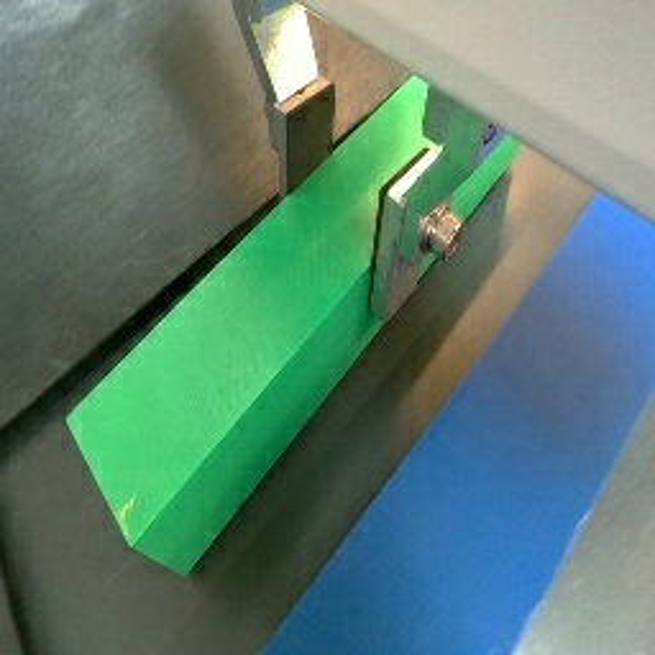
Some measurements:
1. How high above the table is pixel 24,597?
0.000 m.
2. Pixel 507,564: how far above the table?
0.037 m.
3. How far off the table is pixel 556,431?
0.037 m.
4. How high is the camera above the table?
0.137 m.
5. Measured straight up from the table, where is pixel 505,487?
0.037 m.
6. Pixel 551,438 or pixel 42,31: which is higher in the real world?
Pixel 42,31.
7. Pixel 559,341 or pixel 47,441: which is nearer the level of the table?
Pixel 47,441.
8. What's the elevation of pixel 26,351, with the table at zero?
0.017 m.
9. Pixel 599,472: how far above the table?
0.037 m.
